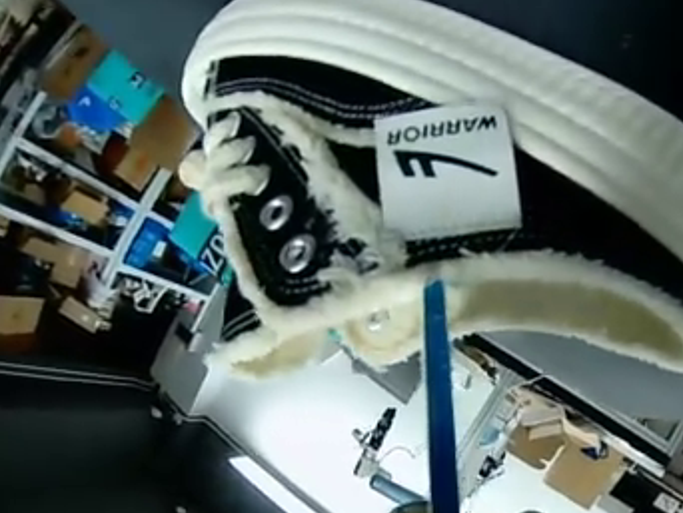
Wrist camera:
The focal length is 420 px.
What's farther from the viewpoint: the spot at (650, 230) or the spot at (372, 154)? the spot at (372, 154)
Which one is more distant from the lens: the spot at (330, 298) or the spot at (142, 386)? the spot at (142, 386)
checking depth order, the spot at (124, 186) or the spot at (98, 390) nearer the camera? the spot at (124, 186)
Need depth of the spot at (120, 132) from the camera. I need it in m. 2.51 m
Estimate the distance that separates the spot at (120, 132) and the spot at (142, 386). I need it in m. 2.76 m
